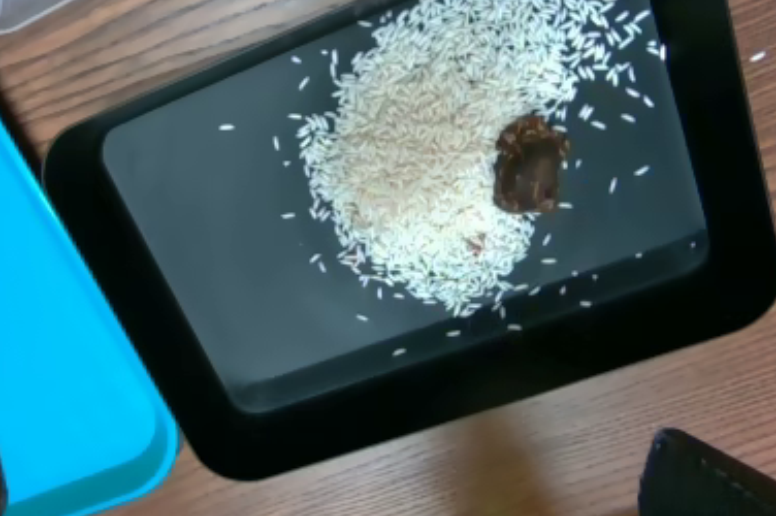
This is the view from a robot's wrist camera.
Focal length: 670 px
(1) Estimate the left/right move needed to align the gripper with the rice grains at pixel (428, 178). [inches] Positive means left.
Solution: -1.9
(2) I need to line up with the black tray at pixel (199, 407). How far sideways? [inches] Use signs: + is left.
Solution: 2.4
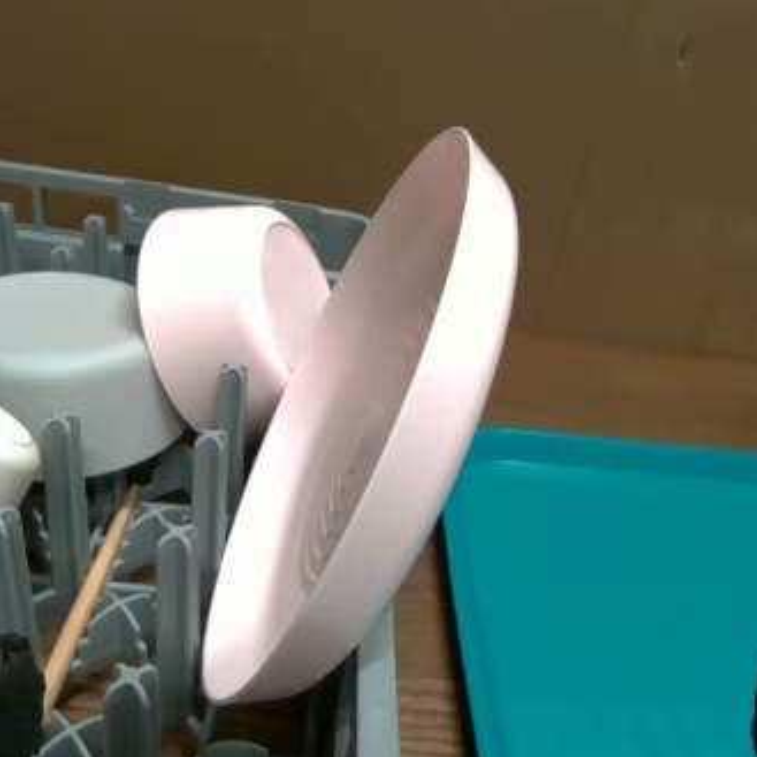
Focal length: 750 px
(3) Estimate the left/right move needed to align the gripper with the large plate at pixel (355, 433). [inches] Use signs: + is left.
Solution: 0.7
